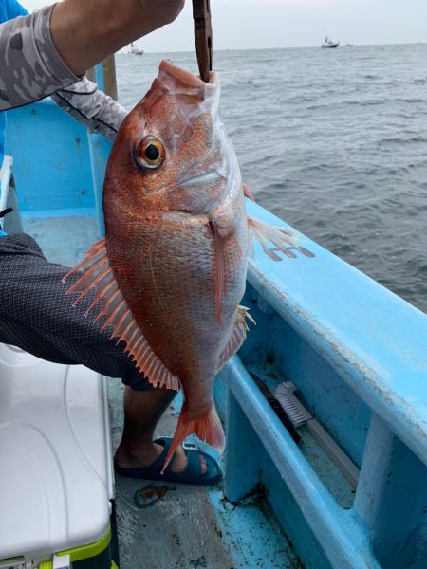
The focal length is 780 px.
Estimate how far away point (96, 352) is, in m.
1.495
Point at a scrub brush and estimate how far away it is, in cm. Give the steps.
Pixel: (315, 431)
Endpoints: (277, 386), (357, 485)
Size in pixels = √((357 - 277)² + (485 - 386)²) = 127 px
Actual size ≈ 26.4 cm
Distance from the camera = focal length · actual size / size in pixels = 780 · 26.4 / 127 = 162.1 cm
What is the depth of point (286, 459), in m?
1.451
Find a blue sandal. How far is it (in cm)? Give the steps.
Pixel: (176, 476)
Endpoints: (114, 468), (219, 468)
Size in pixels = 219 - 114 = 105 px
Actual size ≈ 24.3 cm
Distance from the camera = focal length · actual size / size in pixels = 780 · 24.3 / 105 = 180.5 cm
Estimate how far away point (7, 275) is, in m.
1.472
